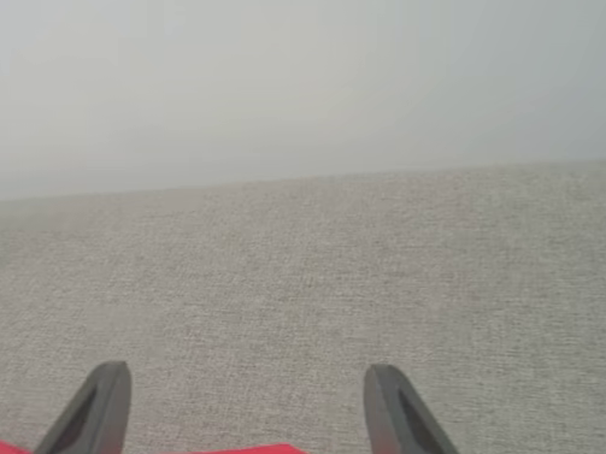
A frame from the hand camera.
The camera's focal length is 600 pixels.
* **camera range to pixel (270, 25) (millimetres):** 532
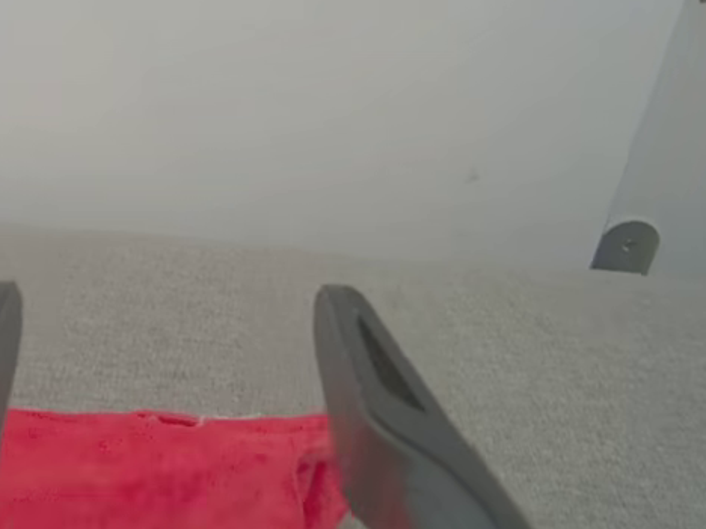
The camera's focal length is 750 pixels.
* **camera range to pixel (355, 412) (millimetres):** 90
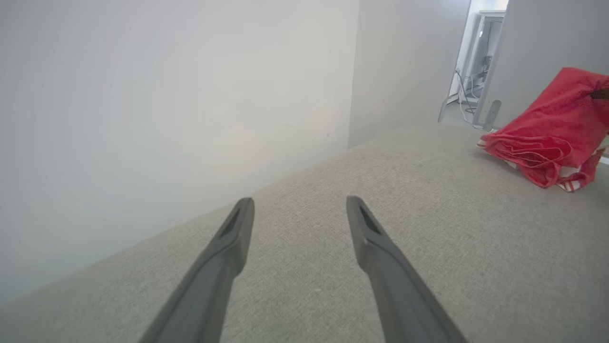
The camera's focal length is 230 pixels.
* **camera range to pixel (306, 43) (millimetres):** 537
